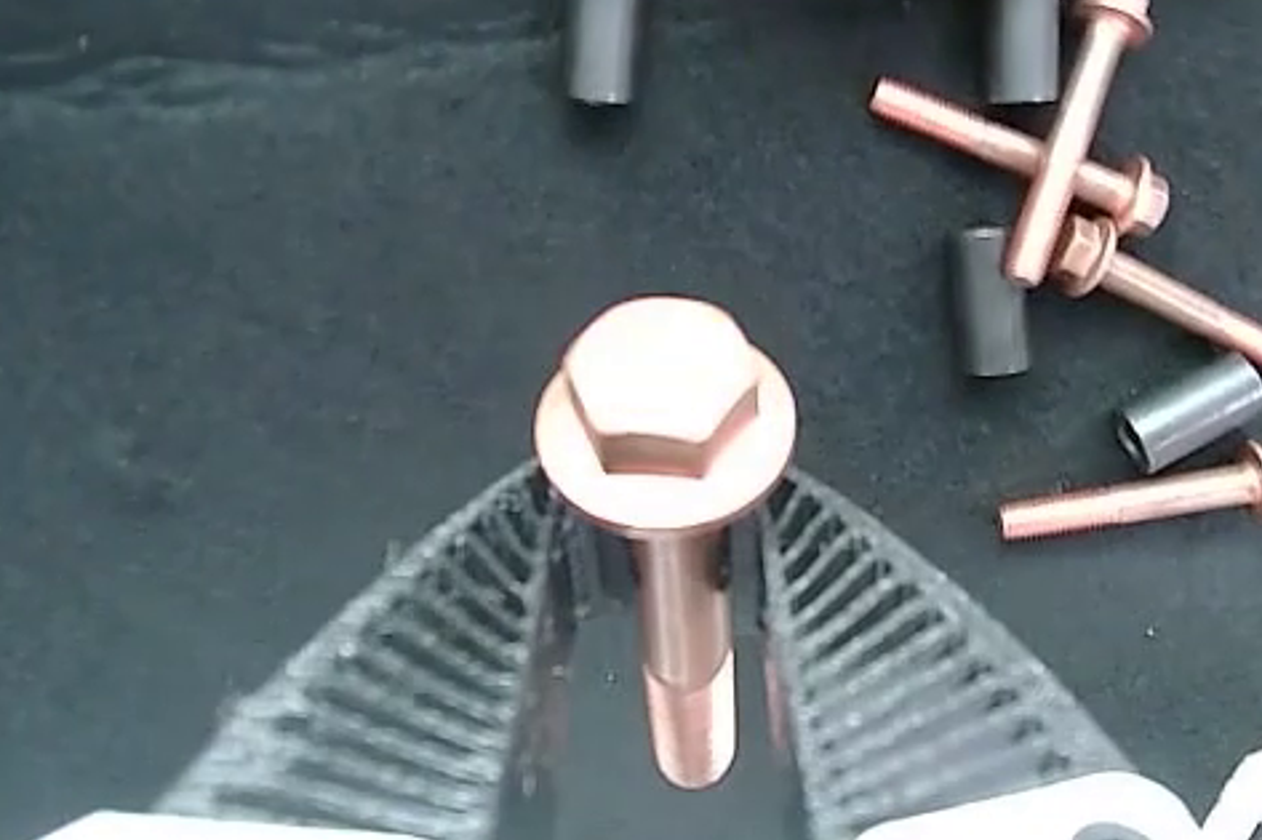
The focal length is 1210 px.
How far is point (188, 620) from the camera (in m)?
0.28
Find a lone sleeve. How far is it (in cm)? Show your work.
Position in the image: (601, 22)
Edge pixels: (566, 18), (641, 24)
Apparent size = √((641 − 566)² + (24 − 18)²) = 75 px
Physical size ≈ 1.7 cm
Distance = focal length × physical size / apparent size = 1210 × 1.7 / 75 = 27.4 cm
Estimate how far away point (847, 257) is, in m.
0.29
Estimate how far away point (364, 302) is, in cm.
27.8
